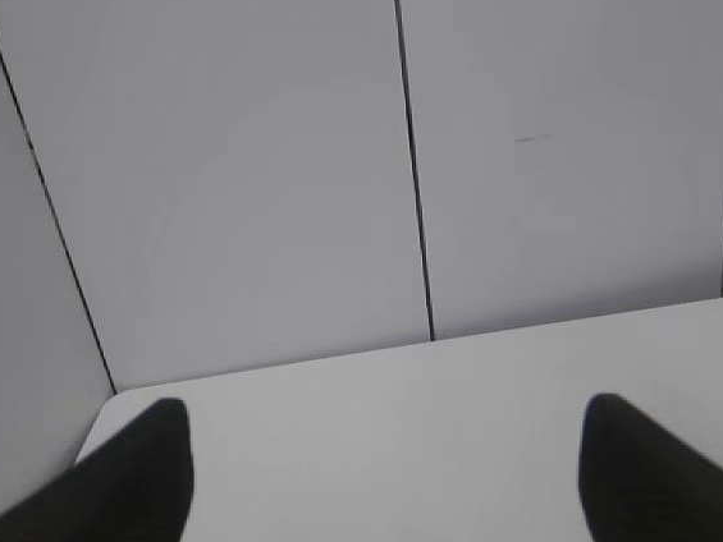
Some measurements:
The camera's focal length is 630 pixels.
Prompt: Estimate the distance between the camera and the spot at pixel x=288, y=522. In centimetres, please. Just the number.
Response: 51.6

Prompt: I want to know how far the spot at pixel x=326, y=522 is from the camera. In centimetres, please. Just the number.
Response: 51.0

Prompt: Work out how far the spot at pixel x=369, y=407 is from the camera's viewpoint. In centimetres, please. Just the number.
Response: 63.4

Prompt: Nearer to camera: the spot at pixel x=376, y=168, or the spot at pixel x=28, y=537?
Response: spot at pixel x=28, y=537

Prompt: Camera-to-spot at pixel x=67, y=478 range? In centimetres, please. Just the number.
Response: 9.0

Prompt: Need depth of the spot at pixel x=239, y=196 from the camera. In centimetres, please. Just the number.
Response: 64.4

